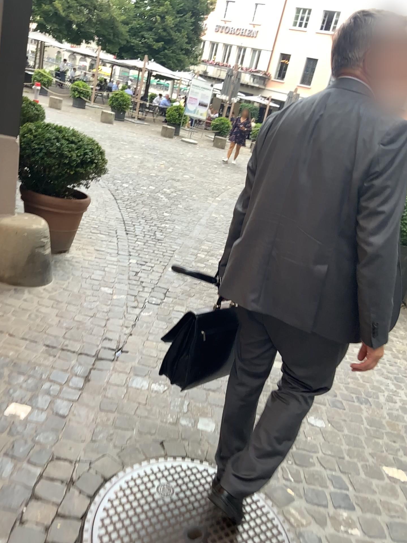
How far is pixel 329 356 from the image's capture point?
4.73 feet

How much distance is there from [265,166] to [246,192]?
142 mm

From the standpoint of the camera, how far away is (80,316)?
2829 millimetres

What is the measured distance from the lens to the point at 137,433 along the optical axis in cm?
195

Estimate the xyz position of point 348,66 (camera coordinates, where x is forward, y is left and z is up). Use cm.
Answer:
(126, -40, 57)

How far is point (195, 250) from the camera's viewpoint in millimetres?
4606

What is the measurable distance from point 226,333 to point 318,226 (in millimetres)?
597

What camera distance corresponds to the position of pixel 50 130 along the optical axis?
3546mm

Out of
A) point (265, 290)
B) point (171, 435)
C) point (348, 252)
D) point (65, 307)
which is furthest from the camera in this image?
point (65, 307)

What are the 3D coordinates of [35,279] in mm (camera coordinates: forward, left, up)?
(3020, 1119, -56)

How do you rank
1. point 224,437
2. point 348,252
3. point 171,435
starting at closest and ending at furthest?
point 348,252
point 224,437
point 171,435

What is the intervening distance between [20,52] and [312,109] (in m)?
2.15

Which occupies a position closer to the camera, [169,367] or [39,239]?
[169,367]

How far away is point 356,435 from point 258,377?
2.97 ft

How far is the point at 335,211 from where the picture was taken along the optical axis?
1.21 metres

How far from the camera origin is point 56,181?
3539mm

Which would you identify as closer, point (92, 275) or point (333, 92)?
point (333, 92)

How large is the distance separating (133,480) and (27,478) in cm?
37

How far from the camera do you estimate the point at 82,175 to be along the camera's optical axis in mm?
3526

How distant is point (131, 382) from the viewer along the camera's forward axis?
229 centimetres

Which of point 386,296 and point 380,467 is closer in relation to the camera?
point 386,296

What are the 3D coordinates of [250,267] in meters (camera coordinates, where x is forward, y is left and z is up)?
(1.39, -0.14, 0.01)

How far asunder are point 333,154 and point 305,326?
1.57 ft
